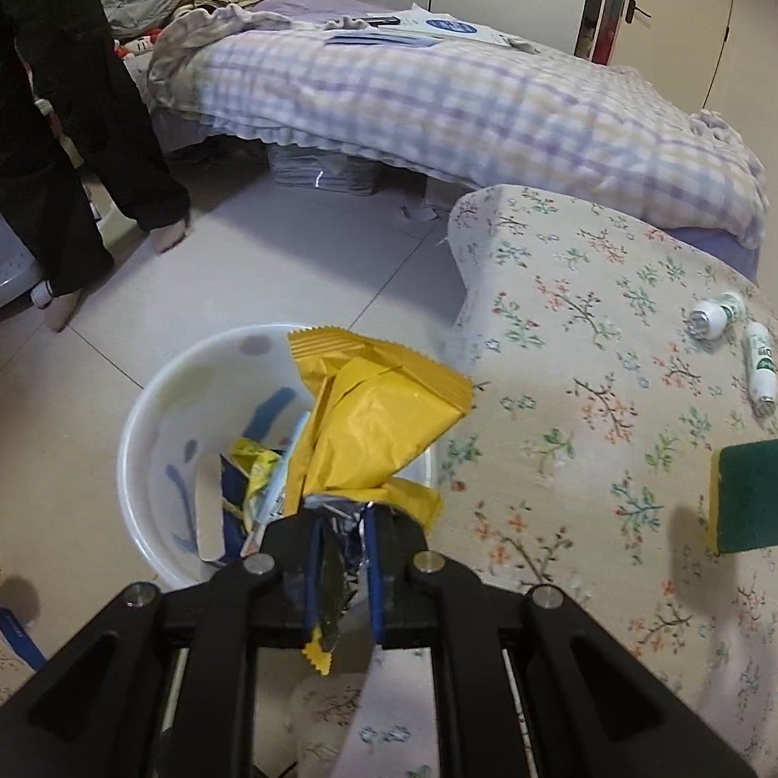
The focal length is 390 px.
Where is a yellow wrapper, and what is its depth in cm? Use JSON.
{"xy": [384, 400], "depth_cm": 10.5}
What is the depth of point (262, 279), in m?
0.705
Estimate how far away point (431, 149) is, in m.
0.463
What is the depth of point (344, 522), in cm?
9.9
